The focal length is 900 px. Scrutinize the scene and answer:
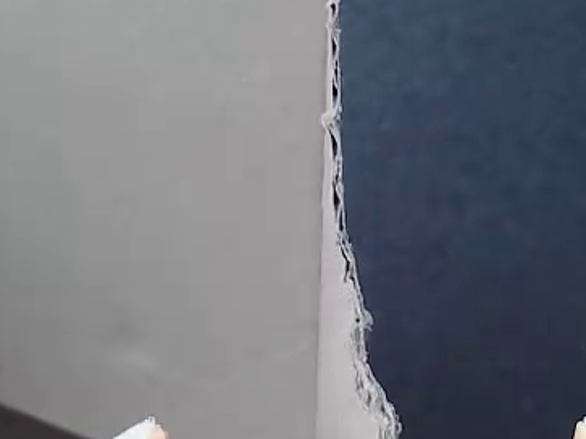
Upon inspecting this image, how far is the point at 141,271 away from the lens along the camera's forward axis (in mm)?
190

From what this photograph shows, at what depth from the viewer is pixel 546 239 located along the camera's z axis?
30.8cm

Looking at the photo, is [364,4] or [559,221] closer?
[559,221]

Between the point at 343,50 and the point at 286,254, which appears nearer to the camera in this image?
the point at 286,254

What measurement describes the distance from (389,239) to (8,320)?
0.499 ft

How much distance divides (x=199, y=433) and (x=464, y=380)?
0.390 feet

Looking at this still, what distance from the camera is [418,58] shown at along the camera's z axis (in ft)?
1.155

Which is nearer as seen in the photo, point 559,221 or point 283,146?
point 283,146

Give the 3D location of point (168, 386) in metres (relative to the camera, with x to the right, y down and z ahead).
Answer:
(-0.029, 0.039, 0.205)

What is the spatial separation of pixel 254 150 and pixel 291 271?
0.027 meters

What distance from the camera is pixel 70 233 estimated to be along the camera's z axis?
0.631 feet

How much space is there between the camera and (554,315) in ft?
0.973

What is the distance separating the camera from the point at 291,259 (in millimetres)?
172

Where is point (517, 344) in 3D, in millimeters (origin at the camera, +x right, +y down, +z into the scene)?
(76, 42, 295)

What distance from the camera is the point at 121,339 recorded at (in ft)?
0.667

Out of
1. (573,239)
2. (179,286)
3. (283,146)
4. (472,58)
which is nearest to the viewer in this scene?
(283,146)

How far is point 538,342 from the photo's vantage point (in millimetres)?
294

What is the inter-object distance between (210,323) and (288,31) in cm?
7.4

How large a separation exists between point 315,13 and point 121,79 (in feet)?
0.143

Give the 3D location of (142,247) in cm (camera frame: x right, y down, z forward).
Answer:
(-3.2, 0.6, 18.6)

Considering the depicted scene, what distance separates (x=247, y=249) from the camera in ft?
0.576

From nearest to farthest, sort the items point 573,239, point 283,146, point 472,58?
point 283,146 < point 573,239 < point 472,58

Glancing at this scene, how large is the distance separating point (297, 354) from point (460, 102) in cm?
18.3
